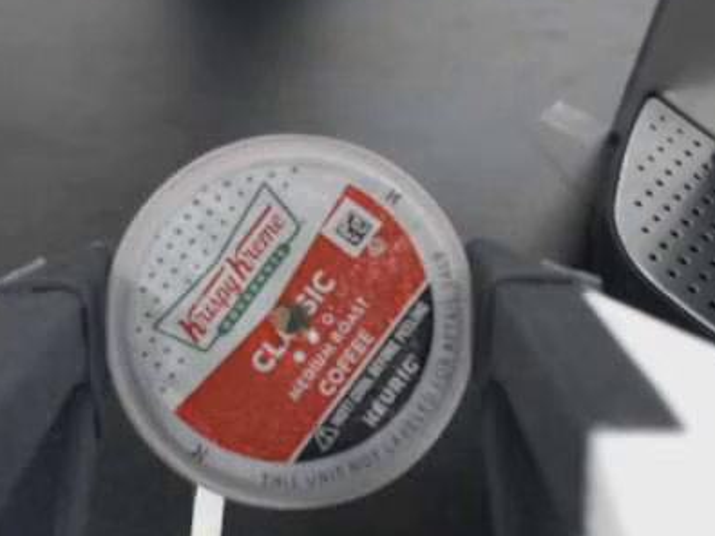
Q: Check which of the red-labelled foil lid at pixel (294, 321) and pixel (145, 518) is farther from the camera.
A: Pixel (145, 518)
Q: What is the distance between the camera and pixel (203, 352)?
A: 0.121 m
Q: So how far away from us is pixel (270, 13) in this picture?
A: 0.551 m
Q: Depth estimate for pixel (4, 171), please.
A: 0.449 m
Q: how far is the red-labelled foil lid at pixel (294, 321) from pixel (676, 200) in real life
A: 0.365 m
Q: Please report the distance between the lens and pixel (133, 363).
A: 0.121 m
